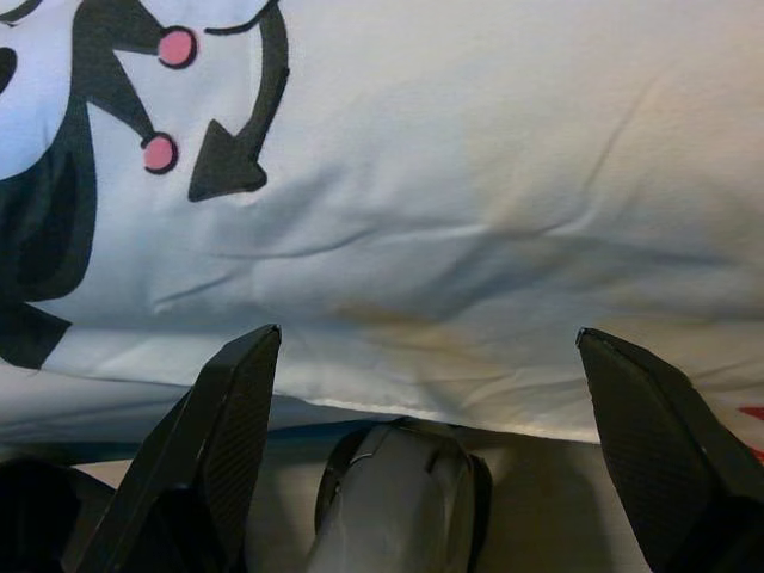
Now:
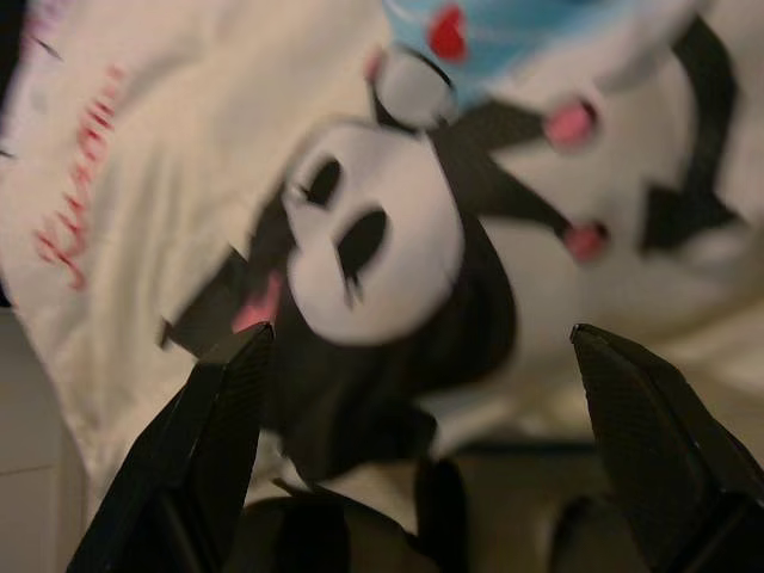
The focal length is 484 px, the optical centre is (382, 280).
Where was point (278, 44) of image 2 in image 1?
out of view
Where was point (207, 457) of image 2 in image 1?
on the gripper
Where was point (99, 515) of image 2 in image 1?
on the gripper
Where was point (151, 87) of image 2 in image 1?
out of view
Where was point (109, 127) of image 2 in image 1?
out of view
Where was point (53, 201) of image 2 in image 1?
out of view
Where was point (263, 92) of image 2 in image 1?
out of view
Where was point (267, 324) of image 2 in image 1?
out of view
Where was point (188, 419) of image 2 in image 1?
on the gripper
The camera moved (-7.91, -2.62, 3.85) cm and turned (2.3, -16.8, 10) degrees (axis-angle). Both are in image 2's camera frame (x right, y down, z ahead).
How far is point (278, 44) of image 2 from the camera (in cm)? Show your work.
In image 1: out of view, so can't triangulate
Estimated depth: about 20.9 cm
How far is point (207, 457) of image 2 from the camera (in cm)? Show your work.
In image 1: it moves with the camera, so can't triangulate
Estimated depth: about 7.2 cm
